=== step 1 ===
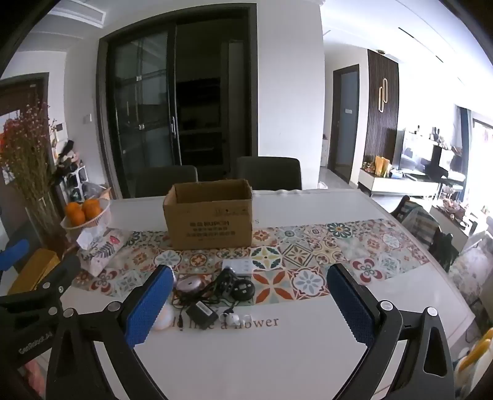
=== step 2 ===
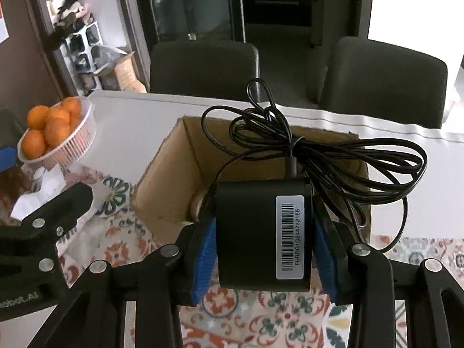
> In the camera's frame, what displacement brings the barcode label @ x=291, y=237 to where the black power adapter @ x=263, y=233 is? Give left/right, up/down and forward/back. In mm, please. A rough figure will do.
left by 12; up by 1; forward by 2
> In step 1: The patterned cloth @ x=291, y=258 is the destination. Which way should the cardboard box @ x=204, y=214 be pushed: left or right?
right
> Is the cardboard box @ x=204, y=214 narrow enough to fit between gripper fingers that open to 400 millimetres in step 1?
yes
